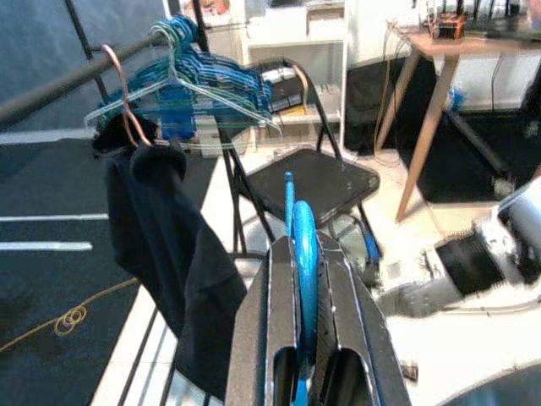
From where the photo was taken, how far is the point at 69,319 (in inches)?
43.81

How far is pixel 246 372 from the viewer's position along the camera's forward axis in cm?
6.2

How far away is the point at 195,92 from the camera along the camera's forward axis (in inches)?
24.55

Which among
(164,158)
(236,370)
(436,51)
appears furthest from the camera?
(436,51)

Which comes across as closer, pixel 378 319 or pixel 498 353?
pixel 378 319

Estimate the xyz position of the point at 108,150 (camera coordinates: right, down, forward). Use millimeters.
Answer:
(-247, -84, 516)

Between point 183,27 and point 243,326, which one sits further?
point 183,27

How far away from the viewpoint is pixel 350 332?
0.068 metres

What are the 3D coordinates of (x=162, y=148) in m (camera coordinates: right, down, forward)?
(-0.146, -0.076, 0.457)

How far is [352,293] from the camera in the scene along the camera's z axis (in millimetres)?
76

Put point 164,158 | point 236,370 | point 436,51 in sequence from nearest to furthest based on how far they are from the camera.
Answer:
point 236,370 → point 164,158 → point 436,51

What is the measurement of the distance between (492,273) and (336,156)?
0.858 metres

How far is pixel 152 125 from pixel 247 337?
52.5cm

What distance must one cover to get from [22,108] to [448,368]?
1.116 metres

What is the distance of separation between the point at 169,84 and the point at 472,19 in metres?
1.113

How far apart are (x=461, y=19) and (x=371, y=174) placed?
1.913ft

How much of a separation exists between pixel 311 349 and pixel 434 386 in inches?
41.61

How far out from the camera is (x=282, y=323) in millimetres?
70

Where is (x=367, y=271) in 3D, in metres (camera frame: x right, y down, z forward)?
(0.110, 0.077, 0.397)

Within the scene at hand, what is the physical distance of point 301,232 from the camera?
9.3 centimetres

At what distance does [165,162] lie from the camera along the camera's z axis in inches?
18.48

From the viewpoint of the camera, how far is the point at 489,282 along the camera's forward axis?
0.319m
